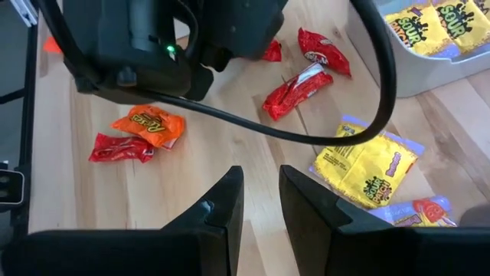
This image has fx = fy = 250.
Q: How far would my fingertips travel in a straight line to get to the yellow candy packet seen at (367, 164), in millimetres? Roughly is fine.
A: 167
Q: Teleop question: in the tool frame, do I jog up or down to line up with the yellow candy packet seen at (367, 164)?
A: down
